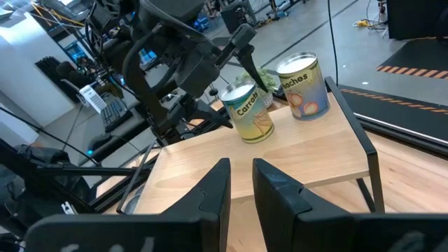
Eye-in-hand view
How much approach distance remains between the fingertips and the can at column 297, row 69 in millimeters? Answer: 256
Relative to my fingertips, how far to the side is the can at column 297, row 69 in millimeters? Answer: right: 103
